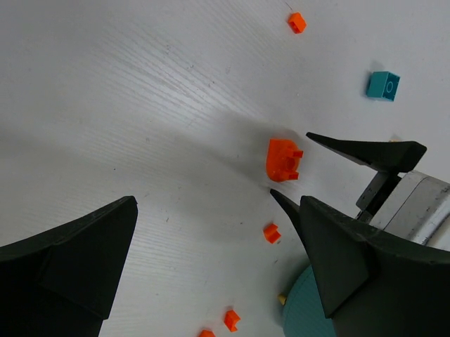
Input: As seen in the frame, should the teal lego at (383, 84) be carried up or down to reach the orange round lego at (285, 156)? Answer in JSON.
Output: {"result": "down"}
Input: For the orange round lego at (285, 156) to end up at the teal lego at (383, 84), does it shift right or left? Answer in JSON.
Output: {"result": "right"}
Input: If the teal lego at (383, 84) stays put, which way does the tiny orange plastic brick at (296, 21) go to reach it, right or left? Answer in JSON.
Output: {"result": "right"}
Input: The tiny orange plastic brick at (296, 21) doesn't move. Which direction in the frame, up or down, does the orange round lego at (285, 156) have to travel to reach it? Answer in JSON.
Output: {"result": "up"}
